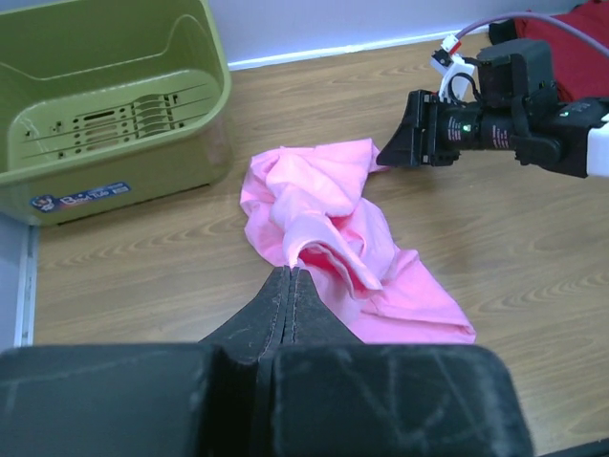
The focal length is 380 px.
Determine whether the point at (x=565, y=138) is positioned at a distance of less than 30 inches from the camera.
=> yes
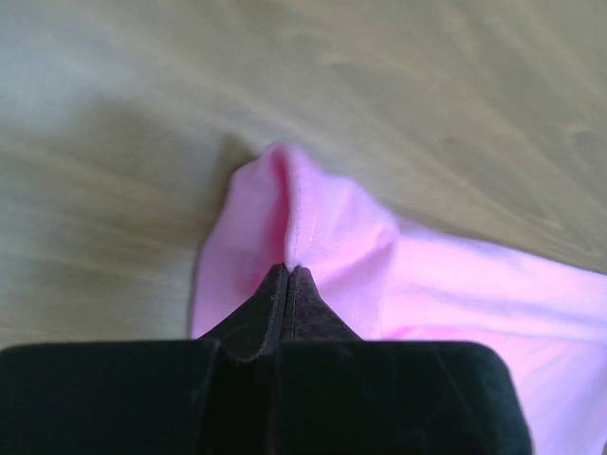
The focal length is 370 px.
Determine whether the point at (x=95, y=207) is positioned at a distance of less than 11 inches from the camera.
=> yes
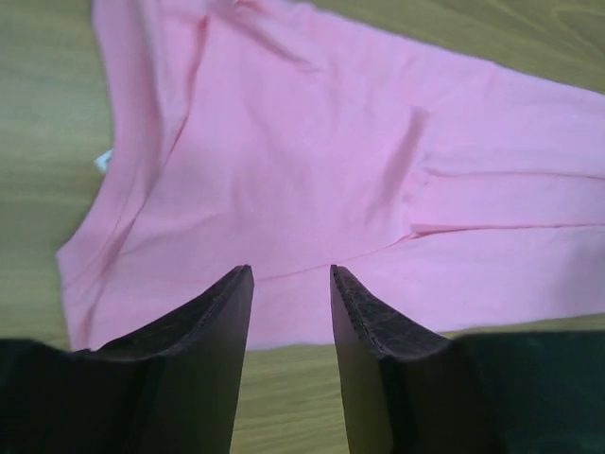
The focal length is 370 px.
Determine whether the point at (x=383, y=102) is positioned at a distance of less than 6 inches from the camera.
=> no
